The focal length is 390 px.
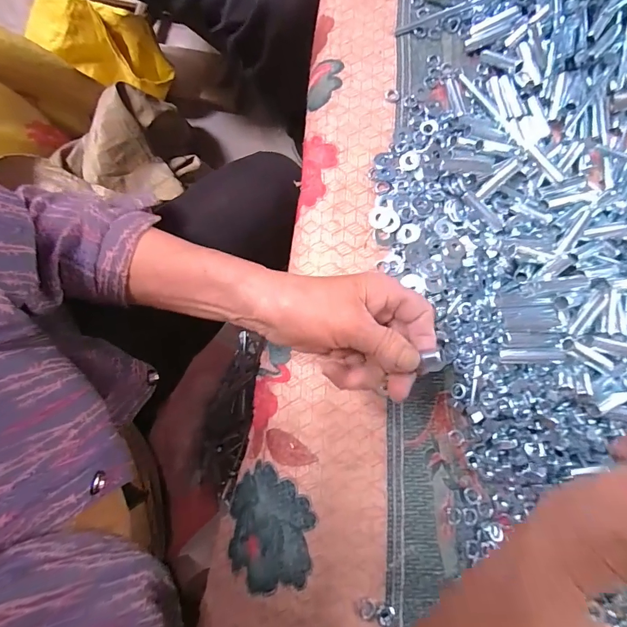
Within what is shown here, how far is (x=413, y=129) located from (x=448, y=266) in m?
0.13

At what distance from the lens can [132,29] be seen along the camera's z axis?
0.70 meters

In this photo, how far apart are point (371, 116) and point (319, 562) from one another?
1.239 feet

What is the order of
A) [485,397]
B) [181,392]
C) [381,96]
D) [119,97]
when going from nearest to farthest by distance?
[485,397]
[381,96]
[181,392]
[119,97]

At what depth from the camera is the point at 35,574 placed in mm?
224

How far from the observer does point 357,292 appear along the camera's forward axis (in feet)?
0.84

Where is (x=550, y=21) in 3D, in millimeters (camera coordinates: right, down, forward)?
(223, -275, 329)

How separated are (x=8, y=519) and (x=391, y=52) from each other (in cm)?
45.1

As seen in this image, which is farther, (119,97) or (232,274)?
(119,97)

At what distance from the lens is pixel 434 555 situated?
32.2 centimetres

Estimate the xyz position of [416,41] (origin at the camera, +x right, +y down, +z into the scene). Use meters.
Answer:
(0.104, -0.274, 0.356)

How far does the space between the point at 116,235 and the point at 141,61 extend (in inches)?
27.15

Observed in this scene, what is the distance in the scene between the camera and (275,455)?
1.095 ft

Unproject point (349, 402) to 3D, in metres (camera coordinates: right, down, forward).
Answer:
(0.030, 0.071, 0.329)

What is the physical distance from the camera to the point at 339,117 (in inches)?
13.58

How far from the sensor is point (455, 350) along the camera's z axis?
0.33m

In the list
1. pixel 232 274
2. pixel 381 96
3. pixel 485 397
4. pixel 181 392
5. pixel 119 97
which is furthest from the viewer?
pixel 119 97

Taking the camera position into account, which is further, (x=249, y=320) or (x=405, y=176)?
(x=405, y=176)

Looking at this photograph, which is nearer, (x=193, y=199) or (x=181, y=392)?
(x=193, y=199)

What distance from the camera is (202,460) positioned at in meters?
0.64

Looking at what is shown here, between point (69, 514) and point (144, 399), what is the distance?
0.12m

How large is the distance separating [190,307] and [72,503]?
141mm

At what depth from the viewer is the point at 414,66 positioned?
1.160ft
